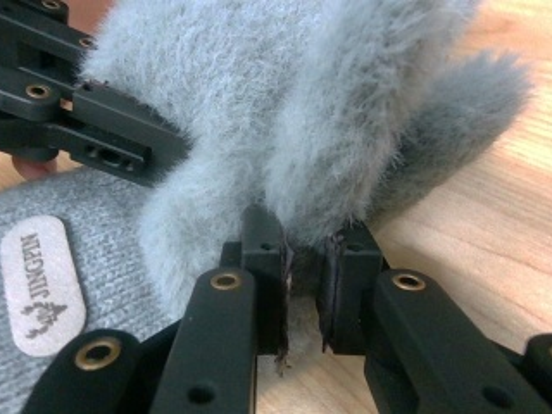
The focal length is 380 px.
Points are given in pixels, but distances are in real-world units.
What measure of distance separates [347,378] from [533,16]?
172mm

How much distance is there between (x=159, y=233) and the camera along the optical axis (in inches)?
3.96

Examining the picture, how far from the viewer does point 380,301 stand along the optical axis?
70 millimetres

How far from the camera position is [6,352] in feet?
0.380

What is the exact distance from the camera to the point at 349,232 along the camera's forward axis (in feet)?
0.287

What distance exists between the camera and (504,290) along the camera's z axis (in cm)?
12.3

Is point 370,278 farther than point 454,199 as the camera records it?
No

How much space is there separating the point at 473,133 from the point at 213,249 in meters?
0.071

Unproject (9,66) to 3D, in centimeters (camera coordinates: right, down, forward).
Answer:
(-8.8, -4.7, 11.9)

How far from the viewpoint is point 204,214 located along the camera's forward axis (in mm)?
95

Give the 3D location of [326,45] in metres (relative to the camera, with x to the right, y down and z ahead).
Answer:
(0.010, -0.033, 0.078)

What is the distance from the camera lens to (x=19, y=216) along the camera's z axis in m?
0.142

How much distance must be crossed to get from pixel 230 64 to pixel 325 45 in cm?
2.3

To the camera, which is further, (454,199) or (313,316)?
(454,199)

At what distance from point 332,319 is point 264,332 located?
0.60 inches

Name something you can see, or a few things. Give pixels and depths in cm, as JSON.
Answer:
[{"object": "mitten", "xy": [307, 95], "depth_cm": 8.1}]

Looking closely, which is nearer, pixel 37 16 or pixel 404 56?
pixel 404 56

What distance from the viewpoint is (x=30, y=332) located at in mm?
104
